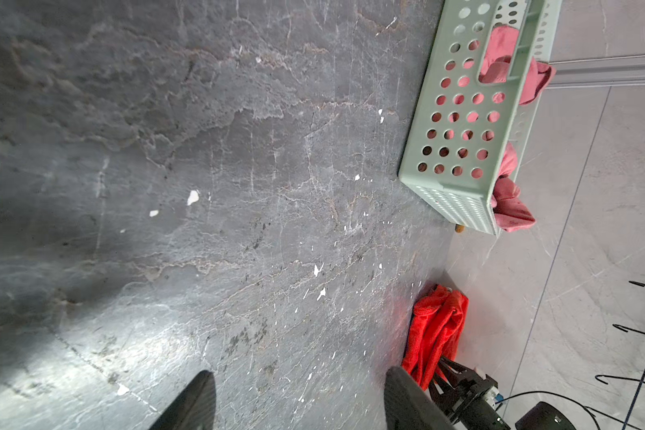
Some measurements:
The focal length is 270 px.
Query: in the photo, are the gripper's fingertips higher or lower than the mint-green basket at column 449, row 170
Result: In the photo, the gripper's fingertips appear lower than the mint-green basket at column 449, row 170.
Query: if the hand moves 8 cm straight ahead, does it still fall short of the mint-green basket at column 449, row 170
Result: Yes
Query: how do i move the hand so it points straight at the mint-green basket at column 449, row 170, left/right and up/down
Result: Move the gripper 13.4 cm to the right and 2.6 cm up.
